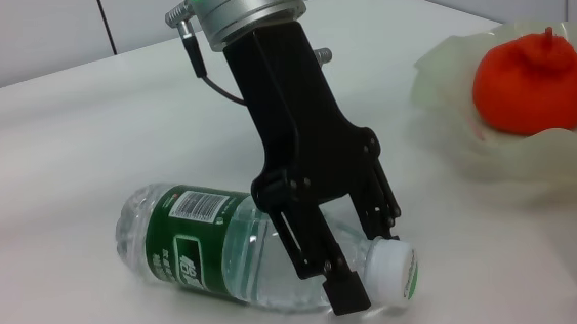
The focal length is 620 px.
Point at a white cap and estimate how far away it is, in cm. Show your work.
Pixel: (396, 272)
Endpoints: (385, 303), (397, 240)
Size in pixels = √((397 − 385)² + (303 − 240)²) = 64 px
Real size ≈ 3.2 cm
Distance from the camera = focal length × real size / size in pixels = 620 × 3.2 / 64 = 31.0 cm
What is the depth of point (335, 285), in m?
0.295
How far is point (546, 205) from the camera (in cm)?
40.4
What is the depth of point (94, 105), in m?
0.714
